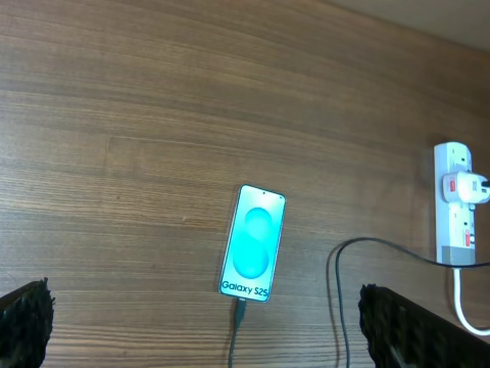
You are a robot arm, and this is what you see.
The distance from the fingertips to the phone @ (258,218) is 357 mm.
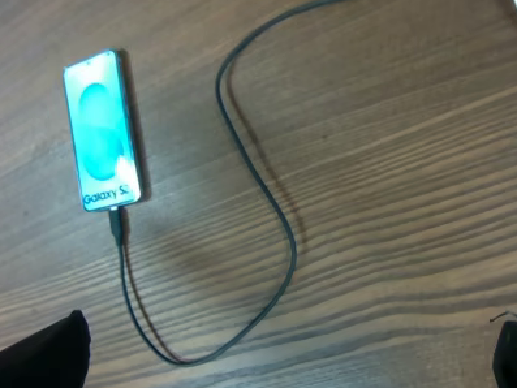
The distance from the fingertips to the phone @ (93,77) is 388 mm.
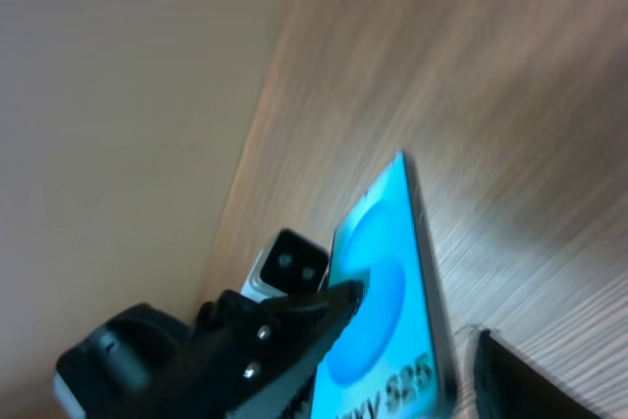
The distance from the fingertips to the phone @ (385,377) is 26 mm.
